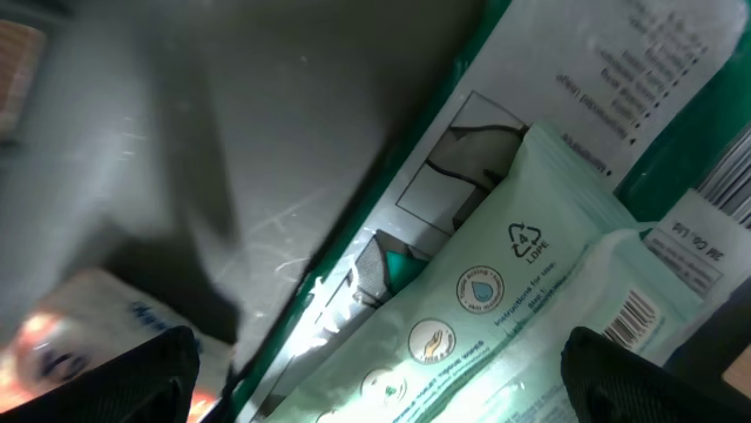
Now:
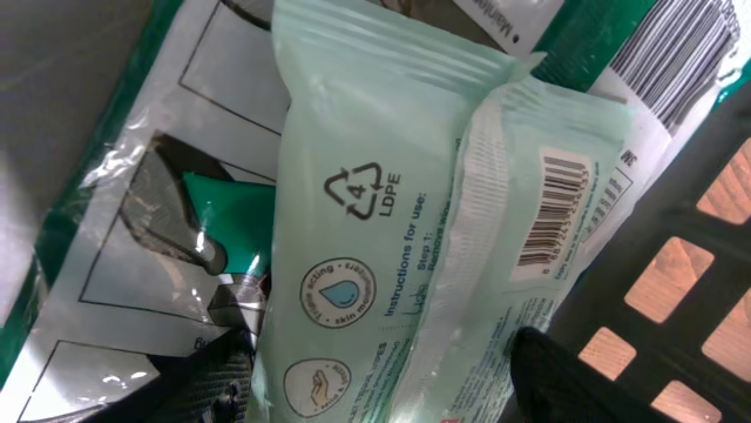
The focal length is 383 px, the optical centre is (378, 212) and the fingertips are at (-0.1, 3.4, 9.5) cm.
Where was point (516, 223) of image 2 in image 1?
[598, 317]
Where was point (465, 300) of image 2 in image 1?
[547, 343]
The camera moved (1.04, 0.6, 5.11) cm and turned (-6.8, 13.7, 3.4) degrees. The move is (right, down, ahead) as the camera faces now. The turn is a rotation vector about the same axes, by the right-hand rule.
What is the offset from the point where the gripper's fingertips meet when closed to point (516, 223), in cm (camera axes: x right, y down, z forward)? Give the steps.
Match in image 1: (598, 317)
Lens distortion: too large to triangulate
Depth ≈ 7.8 cm
Right of the camera = (x − centre x) × depth ÷ focal length = (516 − 378) × 7.8 ÷ 383 = 2.8 cm
Down from the camera = (y − centre y) × depth ÷ focal length = (223 − 212) × 7.8 ÷ 383 = 0.2 cm
From the fingertips = (right, down, depth) − fingertips = (2.8, 0.2, 7.8) − (-0.1, 3.4, 9.5) = (2.9, -3.2, -1.7) cm
Between the fingers? no
